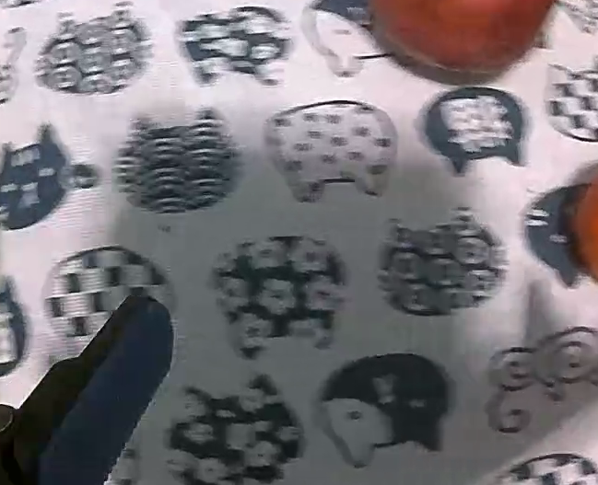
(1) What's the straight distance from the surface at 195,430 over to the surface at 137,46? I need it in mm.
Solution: Around 125 mm
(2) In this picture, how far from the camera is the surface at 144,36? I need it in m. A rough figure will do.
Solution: Around 0.18 m
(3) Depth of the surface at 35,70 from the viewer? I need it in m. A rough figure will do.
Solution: Around 0.18 m
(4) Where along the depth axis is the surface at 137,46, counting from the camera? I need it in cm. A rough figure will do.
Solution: Around 18 cm
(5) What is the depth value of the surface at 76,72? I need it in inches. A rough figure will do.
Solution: Around 7 in
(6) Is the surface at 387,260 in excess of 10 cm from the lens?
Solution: Yes
